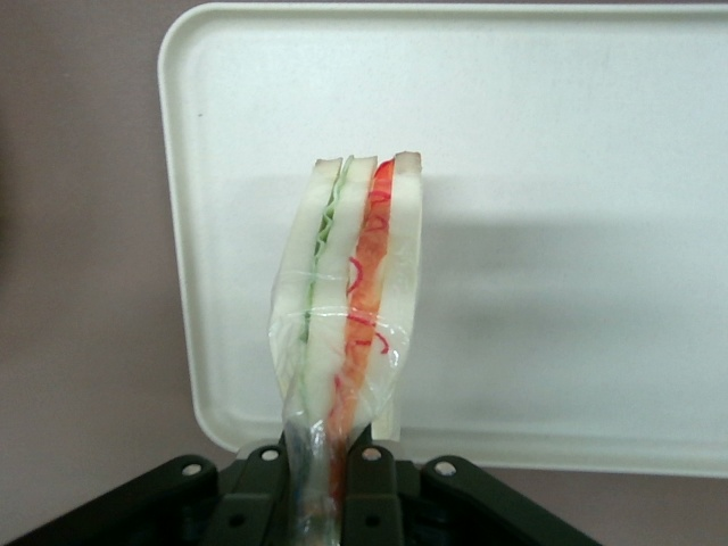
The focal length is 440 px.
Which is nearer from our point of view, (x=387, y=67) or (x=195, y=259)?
(x=387, y=67)

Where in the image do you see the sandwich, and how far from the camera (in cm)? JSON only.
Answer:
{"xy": [355, 298], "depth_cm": 14.6}

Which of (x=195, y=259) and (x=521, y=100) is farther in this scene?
(x=195, y=259)

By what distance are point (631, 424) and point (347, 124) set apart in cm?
26.0

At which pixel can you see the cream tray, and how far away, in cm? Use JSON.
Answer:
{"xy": [569, 171], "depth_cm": 24.2}

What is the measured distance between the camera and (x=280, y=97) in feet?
0.784

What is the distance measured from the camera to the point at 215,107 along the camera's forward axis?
0.242 m

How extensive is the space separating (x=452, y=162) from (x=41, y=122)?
0.236 meters

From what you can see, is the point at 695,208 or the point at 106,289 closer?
the point at 695,208

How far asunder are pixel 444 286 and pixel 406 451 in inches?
4.67

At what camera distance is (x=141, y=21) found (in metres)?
0.233

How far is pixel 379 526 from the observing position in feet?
0.277

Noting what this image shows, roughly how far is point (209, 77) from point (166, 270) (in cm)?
11.7

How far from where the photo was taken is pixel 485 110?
235 millimetres

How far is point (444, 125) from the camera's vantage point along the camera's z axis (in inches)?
9.39

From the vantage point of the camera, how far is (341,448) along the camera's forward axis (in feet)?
0.406

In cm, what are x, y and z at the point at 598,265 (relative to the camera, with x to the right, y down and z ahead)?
(13.5, -0.8, 25.6)

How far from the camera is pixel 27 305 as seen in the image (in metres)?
0.287

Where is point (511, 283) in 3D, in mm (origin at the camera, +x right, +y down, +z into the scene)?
(86, 3, 262)
